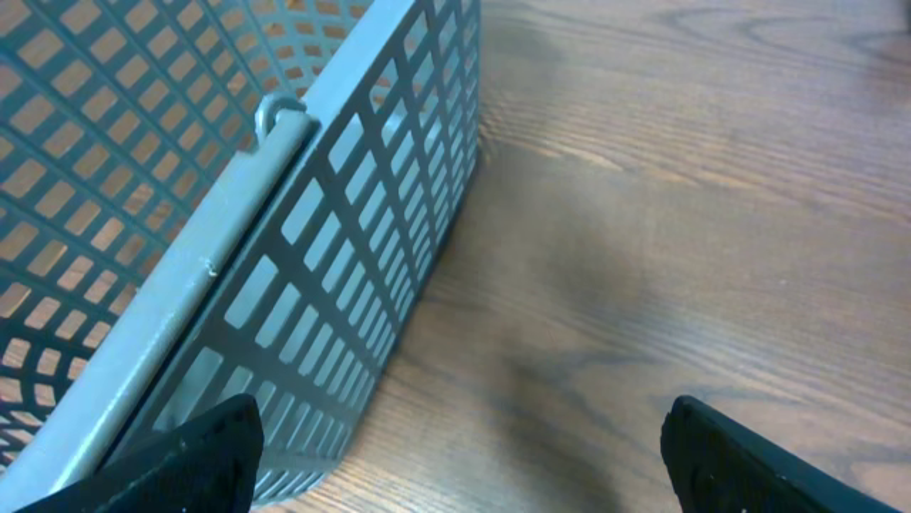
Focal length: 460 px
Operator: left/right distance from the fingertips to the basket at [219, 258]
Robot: 6.1 cm left, roughly.
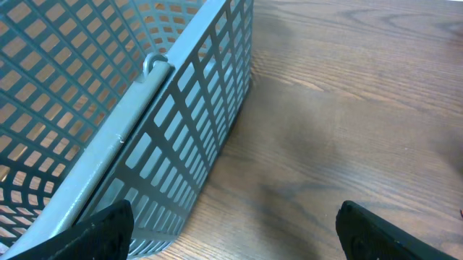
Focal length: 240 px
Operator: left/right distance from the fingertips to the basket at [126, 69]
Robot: 20.6 cm left, roughly.
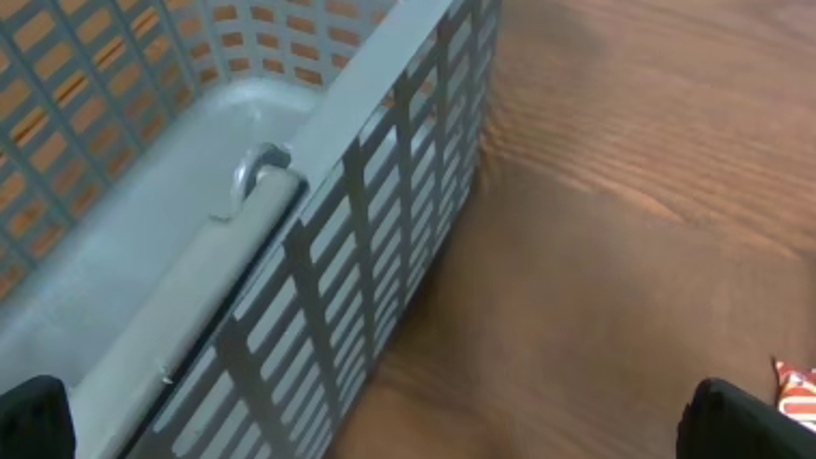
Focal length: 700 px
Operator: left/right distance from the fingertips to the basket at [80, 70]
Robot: 18.3 cm left, roughly.
